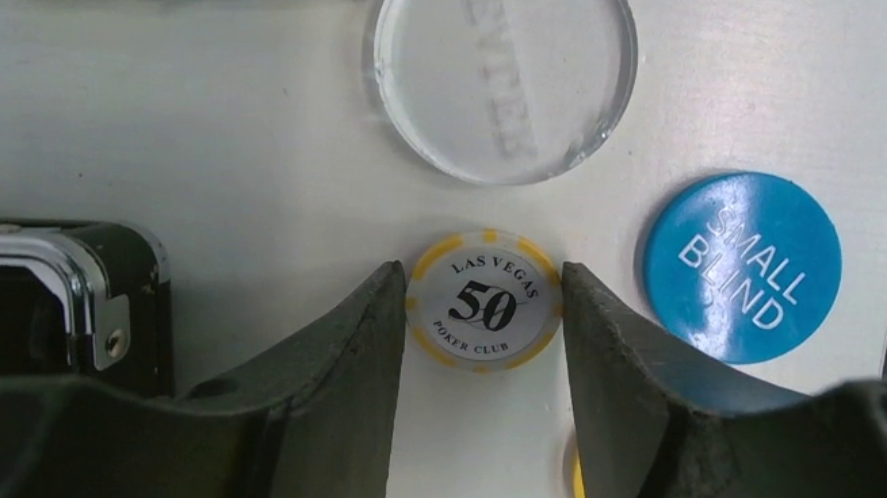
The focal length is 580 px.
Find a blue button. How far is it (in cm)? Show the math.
Location: (744, 253)
Edge pixels: (662, 211), (823, 318)
Span in the image = √((823 − 662)² + (318 − 211)²) = 193 px
Real span ≈ 5.1 cm
Distance from the camera = focal length × real span ÷ span in the image = 580 × 5.1 ÷ 193 = 15.3 cm
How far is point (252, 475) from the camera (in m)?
0.053
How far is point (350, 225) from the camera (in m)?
0.152
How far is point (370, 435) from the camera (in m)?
0.093
